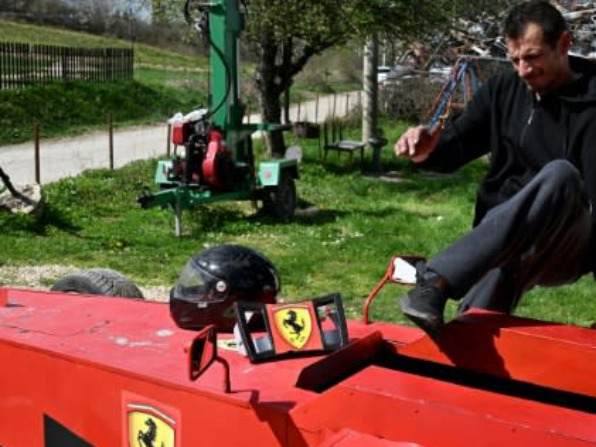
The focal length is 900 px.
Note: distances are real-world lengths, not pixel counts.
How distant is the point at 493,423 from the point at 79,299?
7.33 feet

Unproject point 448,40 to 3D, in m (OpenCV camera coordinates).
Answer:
(3.99, -4.89, 24.49)

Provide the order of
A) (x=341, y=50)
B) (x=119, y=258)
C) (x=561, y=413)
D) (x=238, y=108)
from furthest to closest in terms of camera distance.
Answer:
(x=341, y=50) > (x=238, y=108) > (x=119, y=258) > (x=561, y=413)

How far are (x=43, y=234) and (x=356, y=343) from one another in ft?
22.4

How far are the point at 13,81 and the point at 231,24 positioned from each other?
12.5 metres

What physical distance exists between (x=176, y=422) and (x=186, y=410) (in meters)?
0.06

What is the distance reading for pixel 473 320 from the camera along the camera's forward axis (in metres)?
2.75

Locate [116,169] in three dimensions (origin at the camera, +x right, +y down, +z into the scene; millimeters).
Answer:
(-2674, -803, 13151)

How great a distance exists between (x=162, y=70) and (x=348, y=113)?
11.8m

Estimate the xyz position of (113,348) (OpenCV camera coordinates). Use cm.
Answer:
(-61, 42, 294)

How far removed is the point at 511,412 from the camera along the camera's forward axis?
7.08 feet

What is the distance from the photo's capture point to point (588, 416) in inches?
84.1

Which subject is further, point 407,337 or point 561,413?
point 407,337

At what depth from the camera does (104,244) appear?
871 cm

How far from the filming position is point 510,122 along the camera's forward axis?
356 cm

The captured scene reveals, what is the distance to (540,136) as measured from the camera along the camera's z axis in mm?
3418

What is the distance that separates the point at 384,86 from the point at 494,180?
62.2ft

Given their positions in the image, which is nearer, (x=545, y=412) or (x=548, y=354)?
(x=545, y=412)

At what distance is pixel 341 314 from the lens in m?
2.84

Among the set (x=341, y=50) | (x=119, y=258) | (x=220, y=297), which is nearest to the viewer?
(x=220, y=297)

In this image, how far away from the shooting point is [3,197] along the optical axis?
9.41 m

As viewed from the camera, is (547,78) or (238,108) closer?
(547,78)

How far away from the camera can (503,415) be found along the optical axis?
7.00ft
